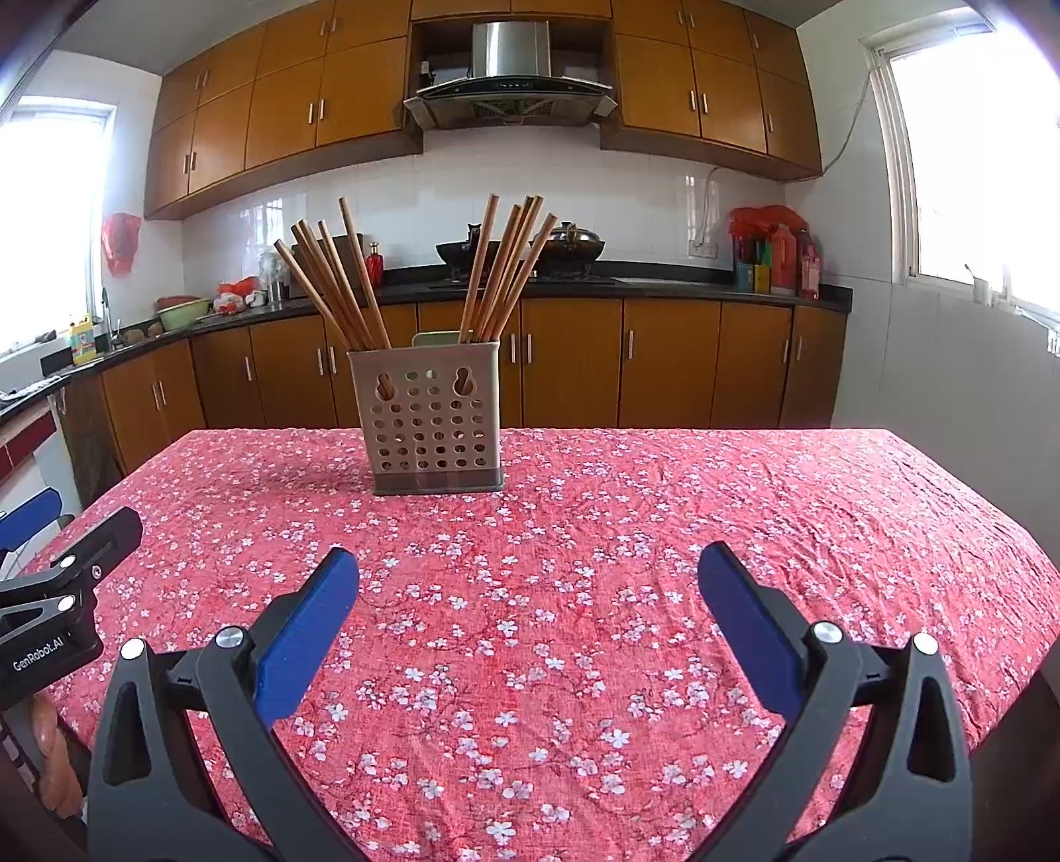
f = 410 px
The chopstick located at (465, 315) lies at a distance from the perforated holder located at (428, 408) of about nine centimetres.
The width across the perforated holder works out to thirteen centimetres.
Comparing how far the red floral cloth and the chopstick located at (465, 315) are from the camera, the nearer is the red floral cloth.
